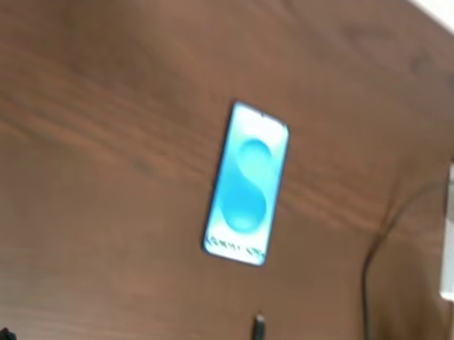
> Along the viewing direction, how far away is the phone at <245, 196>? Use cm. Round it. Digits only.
43
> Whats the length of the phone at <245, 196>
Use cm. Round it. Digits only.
16
